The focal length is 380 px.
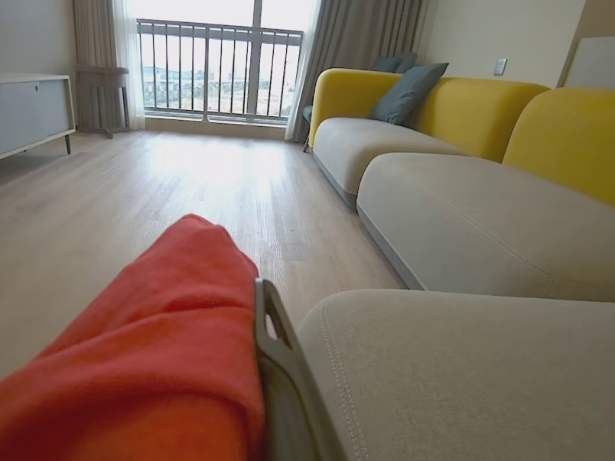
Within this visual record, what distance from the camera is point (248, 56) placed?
12.276 ft

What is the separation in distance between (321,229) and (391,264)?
0.36m

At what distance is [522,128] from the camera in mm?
1632

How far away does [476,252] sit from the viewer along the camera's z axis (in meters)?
0.88

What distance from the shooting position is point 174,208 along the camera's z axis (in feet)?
5.59

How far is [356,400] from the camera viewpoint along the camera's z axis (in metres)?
0.37

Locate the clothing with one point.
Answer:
[154,369]

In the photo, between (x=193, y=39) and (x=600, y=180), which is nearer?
(x=600, y=180)

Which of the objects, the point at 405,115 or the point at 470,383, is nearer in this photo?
the point at 470,383

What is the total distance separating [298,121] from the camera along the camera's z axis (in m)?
3.61

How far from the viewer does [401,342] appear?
0.44 metres

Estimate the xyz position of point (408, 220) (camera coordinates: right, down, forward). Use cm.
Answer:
(29.9, -2.9, 121.2)

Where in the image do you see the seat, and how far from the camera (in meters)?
[521,384], 0.388 meters

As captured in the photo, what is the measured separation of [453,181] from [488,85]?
933mm

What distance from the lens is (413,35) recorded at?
11.520 feet

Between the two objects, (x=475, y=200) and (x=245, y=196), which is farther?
(x=245, y=196)

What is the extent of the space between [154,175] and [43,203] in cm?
68.1

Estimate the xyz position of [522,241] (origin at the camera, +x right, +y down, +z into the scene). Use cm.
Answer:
(42.6, 2.4, 83.5)

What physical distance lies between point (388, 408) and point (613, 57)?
1.98 metres
